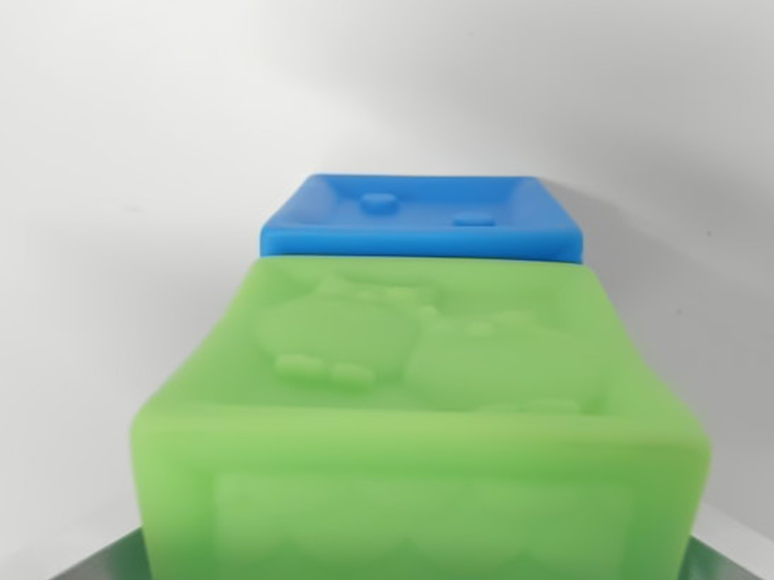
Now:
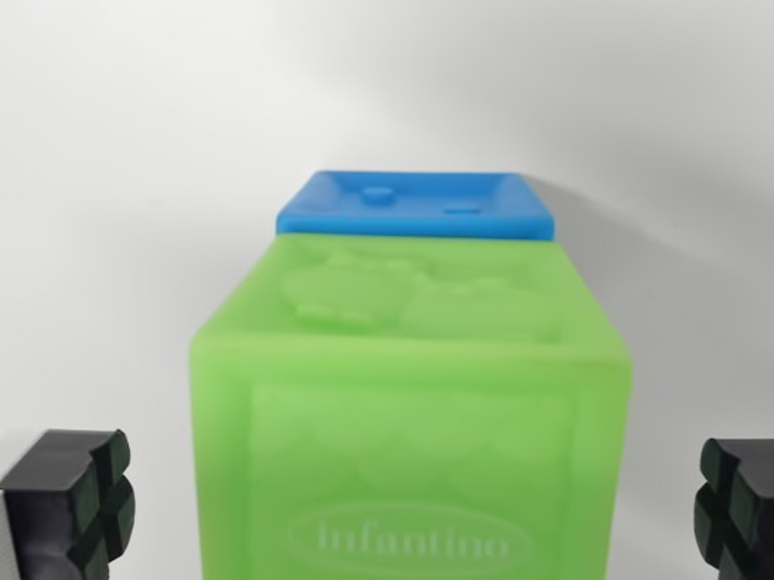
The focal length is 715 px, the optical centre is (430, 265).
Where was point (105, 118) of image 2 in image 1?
[75, 117]
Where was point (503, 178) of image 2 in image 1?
[518, 183]
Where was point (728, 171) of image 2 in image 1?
[766, 173]
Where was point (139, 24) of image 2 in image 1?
[111, 13]
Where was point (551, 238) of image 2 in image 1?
[579, 258]
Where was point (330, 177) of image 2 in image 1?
[325, 181]
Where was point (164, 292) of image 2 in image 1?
[143, 308]
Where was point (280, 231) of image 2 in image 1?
[264, 251]
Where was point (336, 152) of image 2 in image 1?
[331, 153]
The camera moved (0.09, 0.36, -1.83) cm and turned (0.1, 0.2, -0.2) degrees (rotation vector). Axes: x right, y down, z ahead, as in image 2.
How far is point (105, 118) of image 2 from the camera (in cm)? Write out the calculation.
Match in image 1: (75, 117)
Lens distortion: small
Without the rotation = (75, 117) rotated by (-0.1, -0.2, 0.2) degrees = (73, 117)
Shift in x = 73 − 105 = -32 px
Pixels from centre = 73 − 430 = -357 px
Depth = (focal length × move right − pixels from centre × move ahead) / shift = (715 × 0.09 − (-357) × (-1.83)) / (-32) = (64.35 − 653.31) / (-32) = -588.96 / (-32) = 18.4 cm
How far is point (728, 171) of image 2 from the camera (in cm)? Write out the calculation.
Match in image 1: (766, 173)
Lens distortion: small
Without the rotation = (766, 173) rotated by (-0.1, -0.2, 0.2) degrees = (763, 176)
Shift in x = 763 − 728 = 35 px
Pixels from centre = 763 − 430 = 333 px
Depth = (focal length × move right − pixels from centre × move ahead) / shift = (715 × 0.09 − 333 × (-1.83)) / 35 = (64.35 − (-609.39)) / 35 = 673.74 / 35 = 19.2 cm
